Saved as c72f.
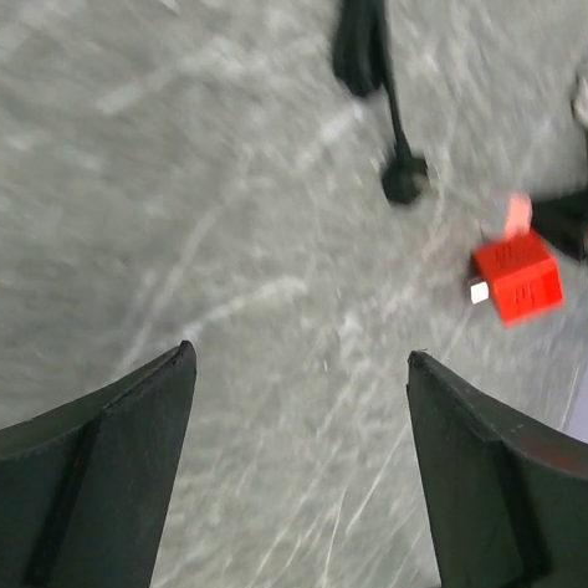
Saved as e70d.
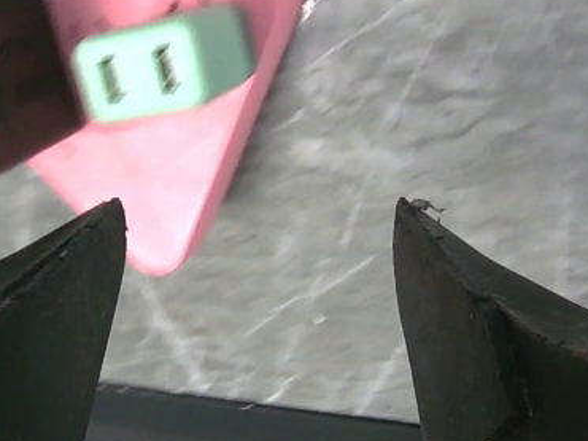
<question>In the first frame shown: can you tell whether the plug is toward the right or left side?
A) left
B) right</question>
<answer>B)</answer>
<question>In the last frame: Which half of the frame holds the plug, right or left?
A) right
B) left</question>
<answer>B)</answer>
